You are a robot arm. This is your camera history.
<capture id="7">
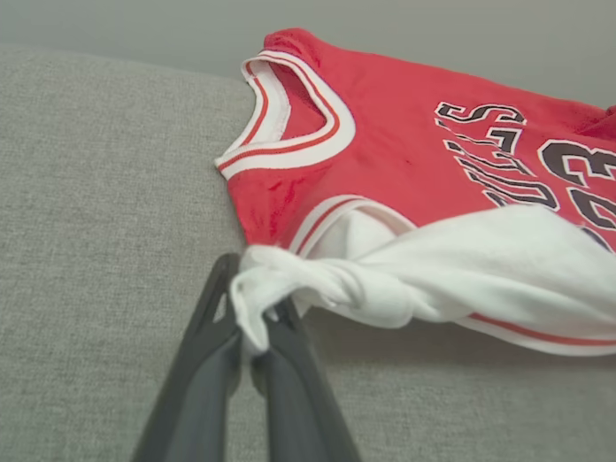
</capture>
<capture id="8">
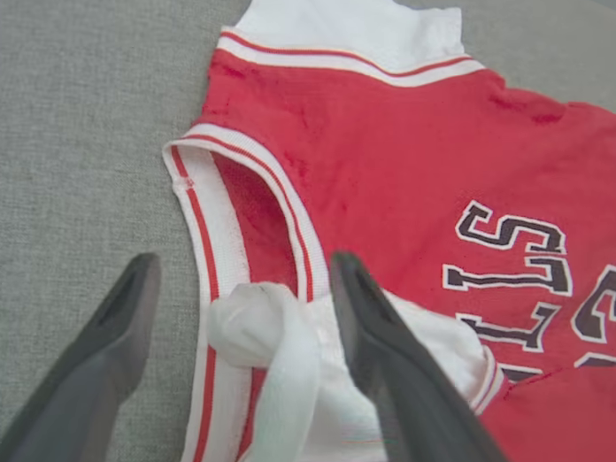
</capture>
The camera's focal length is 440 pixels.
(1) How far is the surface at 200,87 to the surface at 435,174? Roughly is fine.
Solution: approx 130 millimeters
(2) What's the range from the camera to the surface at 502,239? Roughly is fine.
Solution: I'd say 246 millimeters.
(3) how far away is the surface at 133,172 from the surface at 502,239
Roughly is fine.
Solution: It's about 191 millimeters.
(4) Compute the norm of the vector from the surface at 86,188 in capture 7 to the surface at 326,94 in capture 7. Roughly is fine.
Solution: I get 173 millimeters.
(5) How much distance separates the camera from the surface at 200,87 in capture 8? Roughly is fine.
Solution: That's 213 millimeters.
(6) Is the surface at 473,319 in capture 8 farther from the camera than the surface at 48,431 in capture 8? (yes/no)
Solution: Yes.
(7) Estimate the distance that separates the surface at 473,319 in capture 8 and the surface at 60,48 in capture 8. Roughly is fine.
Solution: My estimate is 237 millimeters.
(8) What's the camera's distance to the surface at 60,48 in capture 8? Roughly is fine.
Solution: Somewhere near 191 millimeters.
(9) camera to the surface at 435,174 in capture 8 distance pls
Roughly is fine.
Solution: Roughly 241 millimeters from the viewpoint.
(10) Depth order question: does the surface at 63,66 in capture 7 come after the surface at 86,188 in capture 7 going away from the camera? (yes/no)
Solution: Yes.
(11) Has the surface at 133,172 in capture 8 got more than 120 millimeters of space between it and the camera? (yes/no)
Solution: Yes.
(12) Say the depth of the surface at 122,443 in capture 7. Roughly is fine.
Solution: The depth is 123 millimeters.
